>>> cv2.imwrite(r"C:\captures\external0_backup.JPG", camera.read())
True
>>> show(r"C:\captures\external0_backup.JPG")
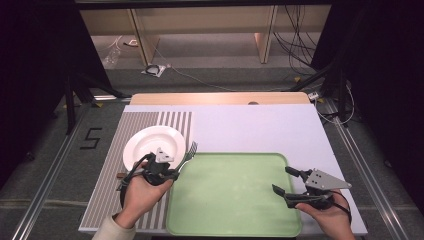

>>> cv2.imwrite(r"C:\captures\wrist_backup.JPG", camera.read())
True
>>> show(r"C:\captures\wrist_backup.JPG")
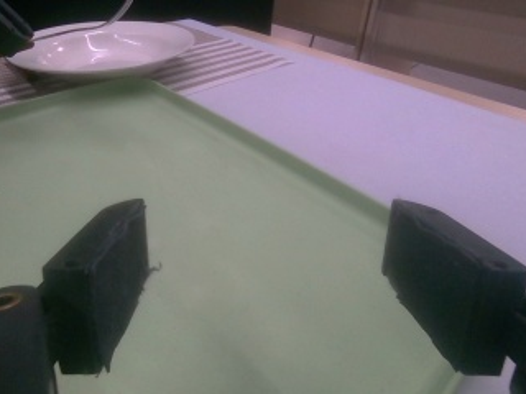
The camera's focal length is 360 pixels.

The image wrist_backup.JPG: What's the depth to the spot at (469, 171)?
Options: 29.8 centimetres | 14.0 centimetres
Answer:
29.8 centimetres
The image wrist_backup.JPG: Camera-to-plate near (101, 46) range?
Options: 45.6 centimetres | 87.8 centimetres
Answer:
45.6 centimetres
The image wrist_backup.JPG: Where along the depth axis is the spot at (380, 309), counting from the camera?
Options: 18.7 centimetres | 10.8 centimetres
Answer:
18.7 centimetres
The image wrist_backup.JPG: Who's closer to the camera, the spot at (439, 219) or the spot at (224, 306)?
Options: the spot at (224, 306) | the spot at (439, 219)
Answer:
the spot at (439, 219)
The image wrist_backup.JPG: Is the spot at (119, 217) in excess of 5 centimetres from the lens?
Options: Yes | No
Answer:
Yes
